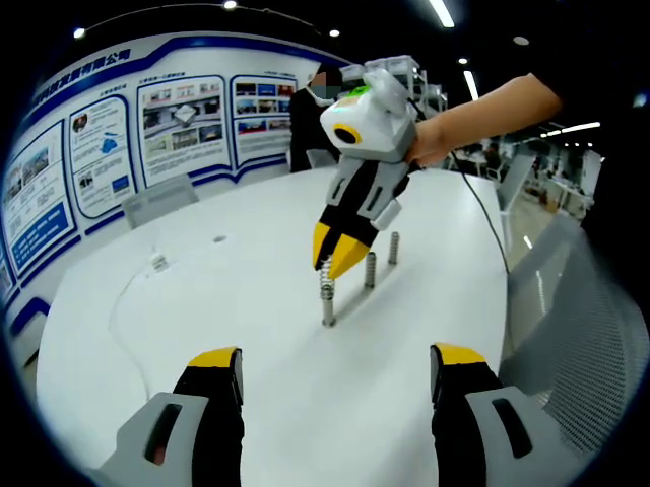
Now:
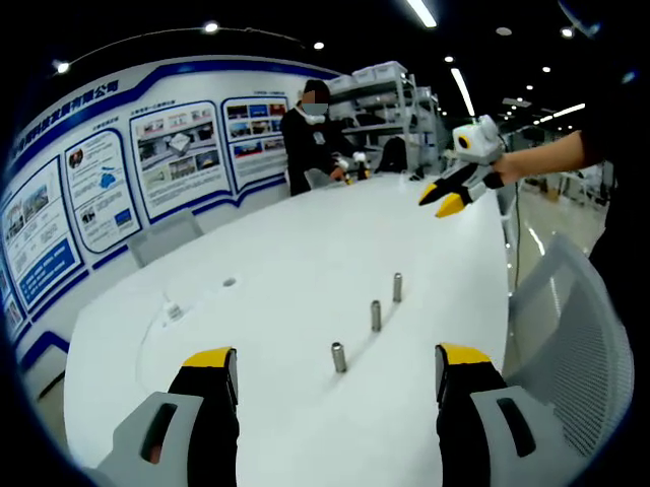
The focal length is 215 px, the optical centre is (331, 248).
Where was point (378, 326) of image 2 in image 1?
[371, 283]
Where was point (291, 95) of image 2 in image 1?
[302, 78]
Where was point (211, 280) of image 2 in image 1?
[202, 237]
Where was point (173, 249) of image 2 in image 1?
[167, 213]
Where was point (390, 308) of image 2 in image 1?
[385, 269]
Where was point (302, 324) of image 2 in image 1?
[290, 277]
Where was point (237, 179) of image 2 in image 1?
[238, 154]
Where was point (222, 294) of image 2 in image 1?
[211, 250]
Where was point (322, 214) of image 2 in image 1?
[320, 188]
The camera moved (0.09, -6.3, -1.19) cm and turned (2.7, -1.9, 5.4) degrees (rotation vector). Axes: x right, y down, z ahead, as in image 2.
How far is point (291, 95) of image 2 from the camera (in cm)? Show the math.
Same point in image 1: (302, 78)
Lens distortion: too large to triangulate
Depth ≈ 233.8 cm
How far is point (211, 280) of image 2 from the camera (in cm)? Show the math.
Same point in image 1: (202, 237)
Lens distortion: too large to triangulate
Depth ≈ 53.7 cm
